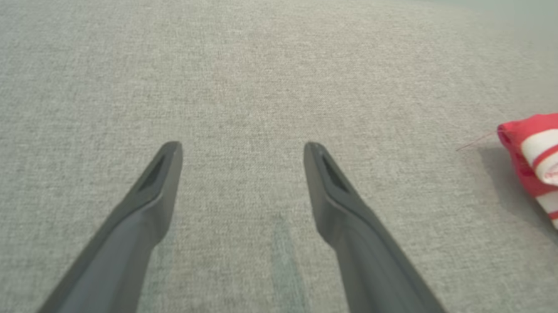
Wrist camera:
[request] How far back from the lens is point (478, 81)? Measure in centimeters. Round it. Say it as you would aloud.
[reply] twenty-three centimetres
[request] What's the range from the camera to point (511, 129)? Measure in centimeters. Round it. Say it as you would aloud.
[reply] sixteen centimetres
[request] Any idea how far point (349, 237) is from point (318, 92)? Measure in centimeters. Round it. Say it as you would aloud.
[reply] twelve centimetres
